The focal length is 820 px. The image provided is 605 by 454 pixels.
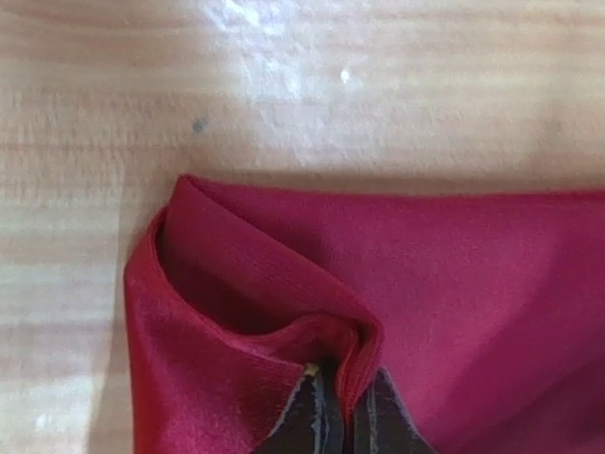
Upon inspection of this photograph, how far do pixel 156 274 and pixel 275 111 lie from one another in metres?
0.04

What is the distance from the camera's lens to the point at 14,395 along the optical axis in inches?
6.08

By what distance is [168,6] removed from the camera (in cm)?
12.4

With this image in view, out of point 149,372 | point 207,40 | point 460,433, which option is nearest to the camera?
point 207,40

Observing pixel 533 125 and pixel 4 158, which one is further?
pixel 533 125

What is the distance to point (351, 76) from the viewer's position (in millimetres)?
138

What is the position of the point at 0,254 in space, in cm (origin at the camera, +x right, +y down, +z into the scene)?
(-4.9, 0.5, 13.8)

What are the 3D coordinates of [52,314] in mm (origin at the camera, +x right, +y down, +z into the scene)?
(-44, 16, 147)

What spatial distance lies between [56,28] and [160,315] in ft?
0.17

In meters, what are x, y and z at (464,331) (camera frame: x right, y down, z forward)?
(0.035, 0.023, 0.174)

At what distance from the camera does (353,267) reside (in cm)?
15.7

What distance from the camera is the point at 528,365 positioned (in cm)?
18.7

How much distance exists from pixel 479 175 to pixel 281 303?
0.05m

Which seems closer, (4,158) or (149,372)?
(4,158)

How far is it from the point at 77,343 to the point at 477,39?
90mm

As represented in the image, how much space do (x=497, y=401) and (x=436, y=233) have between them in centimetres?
5.5

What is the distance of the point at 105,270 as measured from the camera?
145 mm

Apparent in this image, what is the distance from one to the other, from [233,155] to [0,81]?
38 mm

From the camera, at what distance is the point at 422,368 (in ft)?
0.58

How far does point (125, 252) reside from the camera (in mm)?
145

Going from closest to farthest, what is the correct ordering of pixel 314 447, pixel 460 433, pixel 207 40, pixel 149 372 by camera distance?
pixel 314 447, pixel 207 40, pixel 149 372, pixel 460 433

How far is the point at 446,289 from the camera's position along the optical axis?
0.550 ft

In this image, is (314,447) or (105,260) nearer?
(314,447)
